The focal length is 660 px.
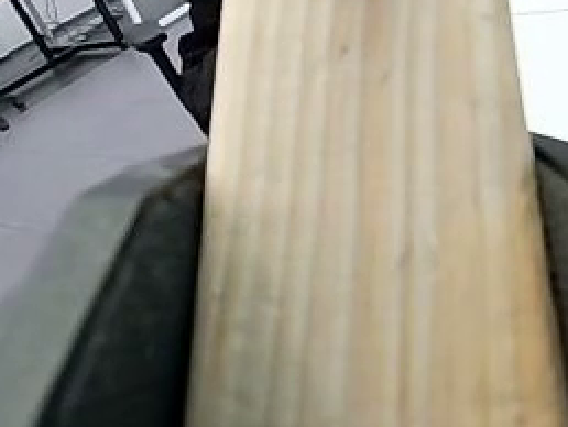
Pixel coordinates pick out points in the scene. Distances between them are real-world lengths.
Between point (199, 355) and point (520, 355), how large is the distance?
1.39 inches

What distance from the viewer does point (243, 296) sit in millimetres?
79

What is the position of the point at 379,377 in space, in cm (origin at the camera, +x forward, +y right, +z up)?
(7.4, 1.1, -1.8)

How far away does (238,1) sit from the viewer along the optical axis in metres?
0.095

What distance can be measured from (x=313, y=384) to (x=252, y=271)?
14mm

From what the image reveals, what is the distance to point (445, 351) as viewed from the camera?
0.074 metres

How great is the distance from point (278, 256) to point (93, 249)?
0.022m

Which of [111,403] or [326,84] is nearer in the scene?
[111,403]

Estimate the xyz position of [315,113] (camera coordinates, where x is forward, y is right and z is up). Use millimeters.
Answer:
(87, 4, 13)

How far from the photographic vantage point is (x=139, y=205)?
7.2 cm

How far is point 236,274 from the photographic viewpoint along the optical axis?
8.0cm

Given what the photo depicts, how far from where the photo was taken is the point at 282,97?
3.48 inches

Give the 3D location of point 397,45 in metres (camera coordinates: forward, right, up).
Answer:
(0.089, 0.016, 0.023)

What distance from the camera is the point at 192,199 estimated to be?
8.2 centimetres

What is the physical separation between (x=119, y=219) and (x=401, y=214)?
3.3 cm

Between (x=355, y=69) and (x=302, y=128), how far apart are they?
0.037 ft

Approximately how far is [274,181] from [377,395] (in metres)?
0.028

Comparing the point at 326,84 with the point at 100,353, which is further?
the point at 326,84

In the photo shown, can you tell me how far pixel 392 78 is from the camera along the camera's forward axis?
8.7cm

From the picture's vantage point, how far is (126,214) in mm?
71
